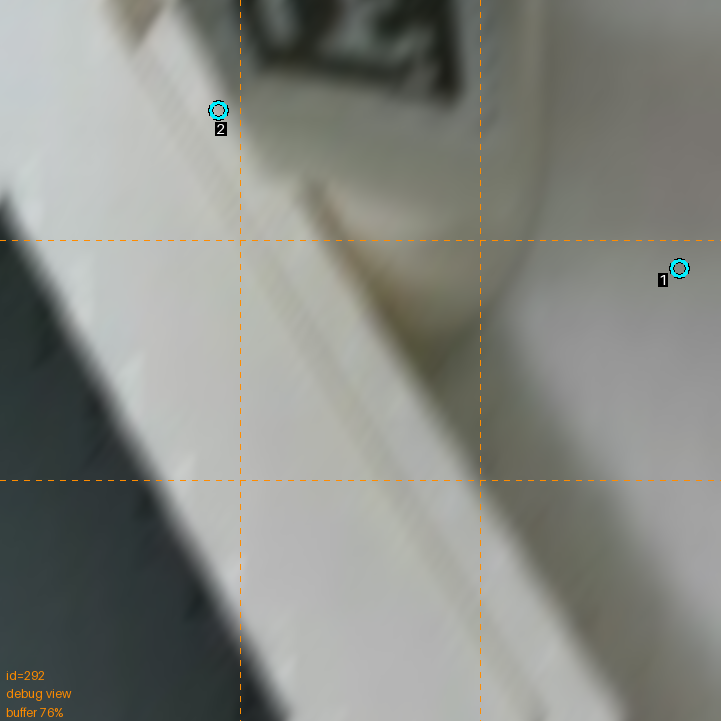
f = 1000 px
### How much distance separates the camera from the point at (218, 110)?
13 cm

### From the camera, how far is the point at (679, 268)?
15 cm

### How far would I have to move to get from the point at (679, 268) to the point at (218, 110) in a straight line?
7 cm

